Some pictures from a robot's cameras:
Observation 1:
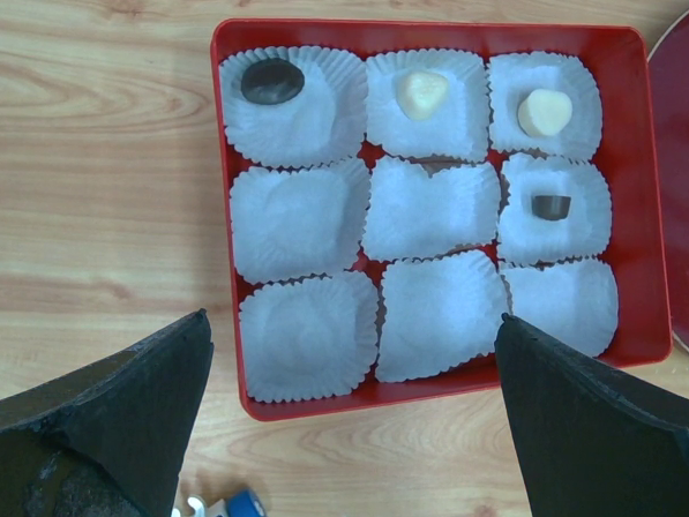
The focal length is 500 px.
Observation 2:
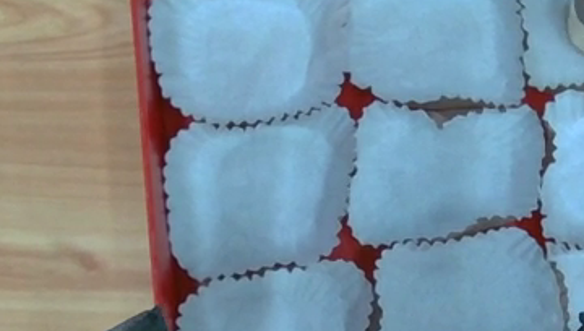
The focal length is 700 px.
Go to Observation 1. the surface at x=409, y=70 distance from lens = 309 mm
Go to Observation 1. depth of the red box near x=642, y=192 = 300 mm
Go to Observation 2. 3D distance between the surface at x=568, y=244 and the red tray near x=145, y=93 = 192 mm
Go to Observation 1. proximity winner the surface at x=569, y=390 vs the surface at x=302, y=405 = the surface at x=569, y=390
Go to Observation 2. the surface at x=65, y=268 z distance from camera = 318 mm
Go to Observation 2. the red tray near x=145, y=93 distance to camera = 293 mm
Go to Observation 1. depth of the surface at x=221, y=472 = 296 mm
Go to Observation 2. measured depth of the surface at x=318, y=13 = 319 mm
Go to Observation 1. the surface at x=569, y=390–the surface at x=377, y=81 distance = 251 mm
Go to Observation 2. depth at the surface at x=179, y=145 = 306 mm
